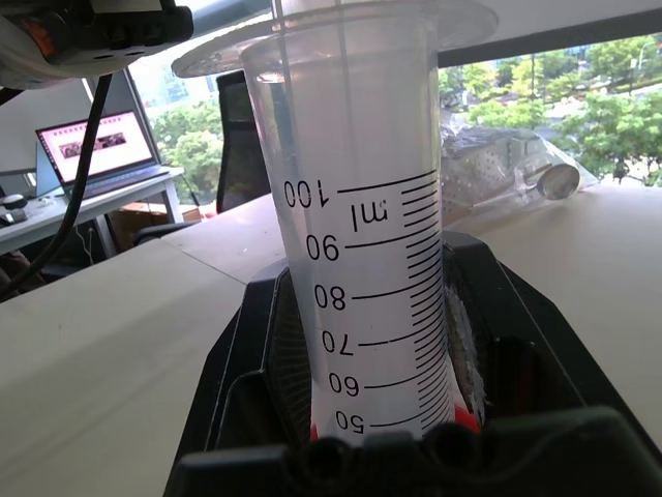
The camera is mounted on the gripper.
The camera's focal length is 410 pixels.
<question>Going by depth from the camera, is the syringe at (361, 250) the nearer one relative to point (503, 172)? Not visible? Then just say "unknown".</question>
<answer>Yes</answer>
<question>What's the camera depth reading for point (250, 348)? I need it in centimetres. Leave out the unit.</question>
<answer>6.6</answer>
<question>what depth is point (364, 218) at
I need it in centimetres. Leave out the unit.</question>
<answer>7.0</answer>
